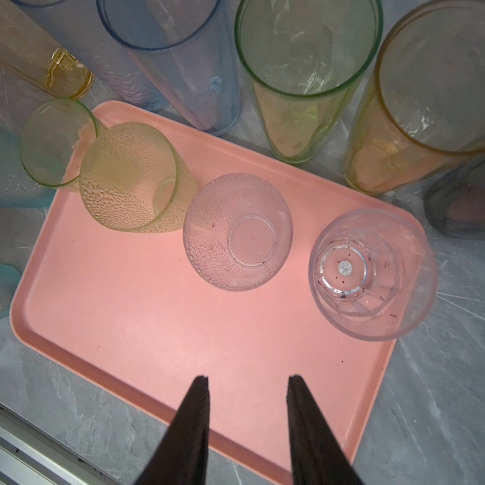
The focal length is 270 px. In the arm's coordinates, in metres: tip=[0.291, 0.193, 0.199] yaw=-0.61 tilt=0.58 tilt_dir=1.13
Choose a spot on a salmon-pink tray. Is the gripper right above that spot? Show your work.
Salmon-pink tray: at (114, 307)
Spot straight below the gripper: (275, 312)
Gap right in the image ≈ -0.174 m
Gap up in the image ≈ 0.000 m
Image right, in the arm's axes = (cos(yaw), sin(yaw)) = (cos(-0.61), sin(-0.61)) = (0.820, -0.573)
Image up, in the arm's axes = (-sin(yaw), cos(yaw)) = (0.573, 0.820)
Move = gap right × image right + gap up × image up = -0.174 × (0.820, -0.573) + 0.000 × (0.573, 0.820) = (-0.143, 0.100) m
Target = tip + move = (0.291, 0.193) + (-0.143, 0.100) = (0.148, 0.293) m
Length of the move = √((-0.143)² + 0.100²) = 0.174 m
Lined up (within 0.02 m)? 0.174 ≥ 0.02, so no
